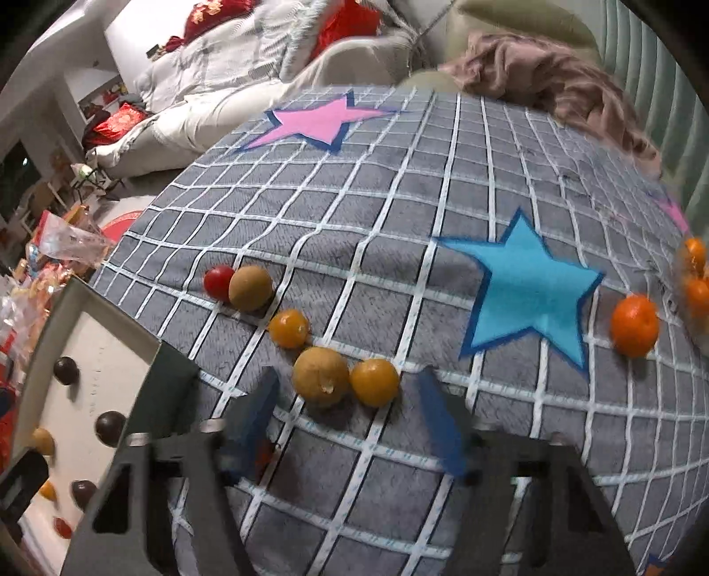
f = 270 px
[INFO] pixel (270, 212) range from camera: 207 millimetres
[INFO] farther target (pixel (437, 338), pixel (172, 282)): pixel (172, 282)
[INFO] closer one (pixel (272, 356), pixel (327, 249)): pixel (272, 356)
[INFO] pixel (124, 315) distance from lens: 133 millimetres
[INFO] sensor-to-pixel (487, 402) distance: 113 millimetres
